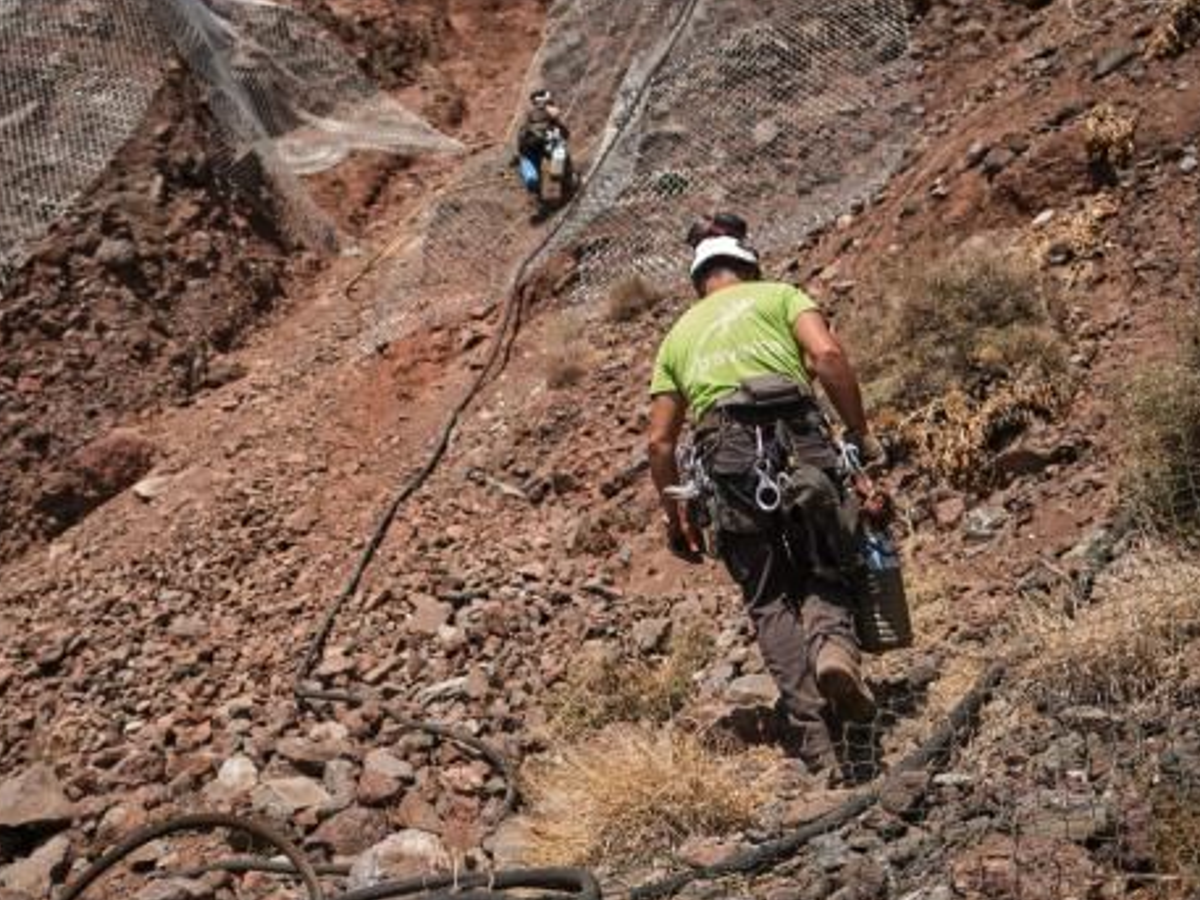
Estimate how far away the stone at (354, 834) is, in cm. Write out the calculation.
Opposite edges: (322, 850), (385, 812)
Physical size ≈ 23.8 cm
Size in pixels = √((385 - 322)² + (850 - 812)²) = 74 px
Focal length ≈ 1050 px
Depth = focal length × physical size / size in pixels = 1050 × 23.8 / 74 = 337.7 cm
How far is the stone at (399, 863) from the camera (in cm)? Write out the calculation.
Opposite edges: (345, 881), (453, 862)
Physical size ≈ 33.1 cm
Size in pixels = √((453 - 345)² + (881 - 862)²) = 110 px
Depth = focal length × physical size / size in pixels = 1050 × 33.1 / 110 = 316.0 cm
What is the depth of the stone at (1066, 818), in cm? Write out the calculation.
Opposite edges: (1022, 810), (1115, 823)
Physical size ≈ 19.6 cm
Size in pixels = √((1115 - 1022)² + (823 - 810)²) = 94 px
Depth = focal length × physical size / size in pixels = 1050 × 19.6 / 94 = 218.9 cm
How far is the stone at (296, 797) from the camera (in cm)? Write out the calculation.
Opposite edges: (251, 804), (332, 795)
Physical size ≈ 28.6 cm
Size in pixels = √((332 - 251)² + (804 - 795)²) = 81 px
Depth = focal length × physical size / size in pixels = 1050 × 28.6 / 81 = 370.7 cm
